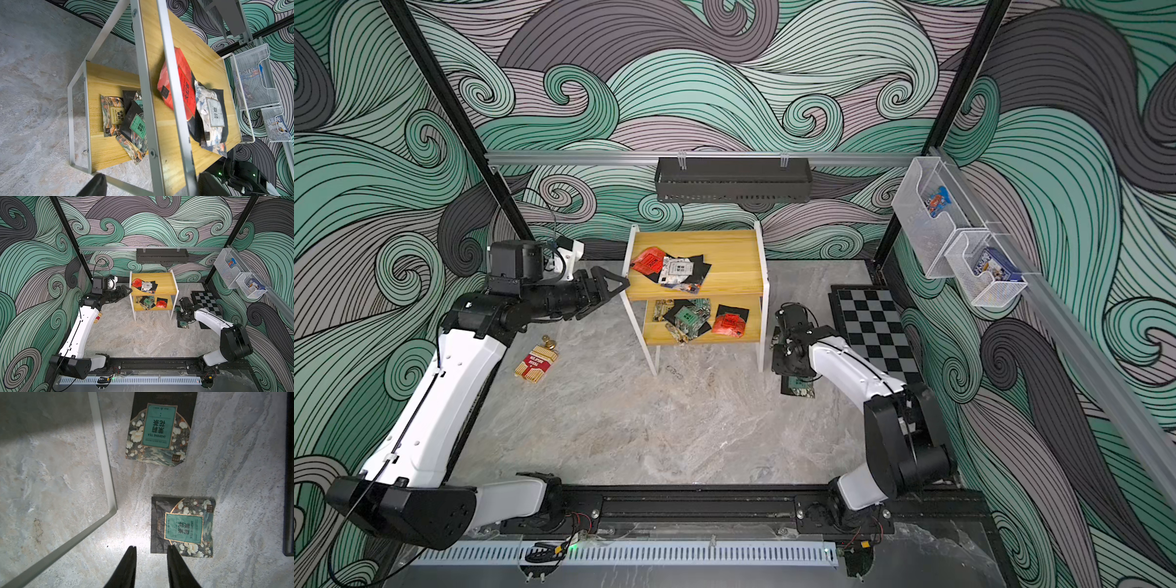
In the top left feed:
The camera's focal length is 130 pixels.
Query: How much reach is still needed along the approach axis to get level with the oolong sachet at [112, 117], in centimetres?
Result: Roughly 16.4 cm ahead of the tips.
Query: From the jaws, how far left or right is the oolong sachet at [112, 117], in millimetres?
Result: Around 80 mm to the left.
